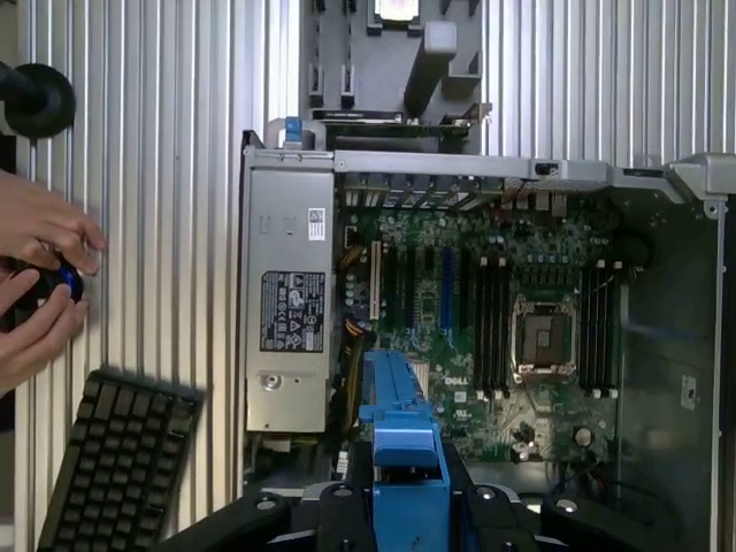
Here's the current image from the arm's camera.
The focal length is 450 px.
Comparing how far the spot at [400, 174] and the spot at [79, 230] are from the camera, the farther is the spot at [79, 230].
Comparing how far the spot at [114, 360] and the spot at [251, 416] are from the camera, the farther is the spot at [114, 360].
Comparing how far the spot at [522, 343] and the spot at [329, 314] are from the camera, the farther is the spot at [522, 343].
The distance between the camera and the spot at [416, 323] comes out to 0.512 meters.
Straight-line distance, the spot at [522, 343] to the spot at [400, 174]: 0.267 meters.
